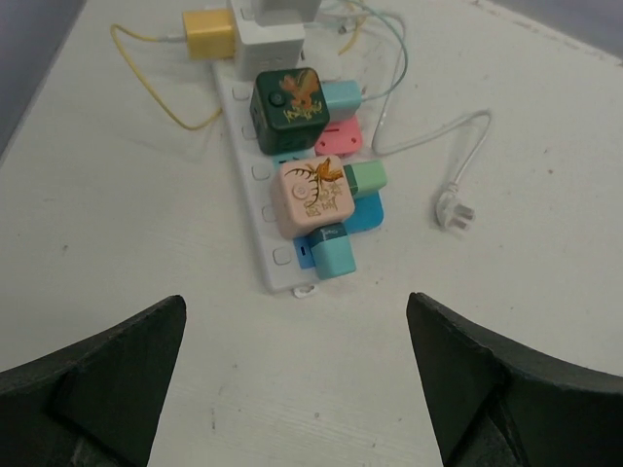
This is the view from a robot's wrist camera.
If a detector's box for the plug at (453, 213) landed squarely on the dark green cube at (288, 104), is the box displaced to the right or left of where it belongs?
Left.
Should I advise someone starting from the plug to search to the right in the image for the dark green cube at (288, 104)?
No.
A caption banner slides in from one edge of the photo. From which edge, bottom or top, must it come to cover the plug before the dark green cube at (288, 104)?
Bottom.
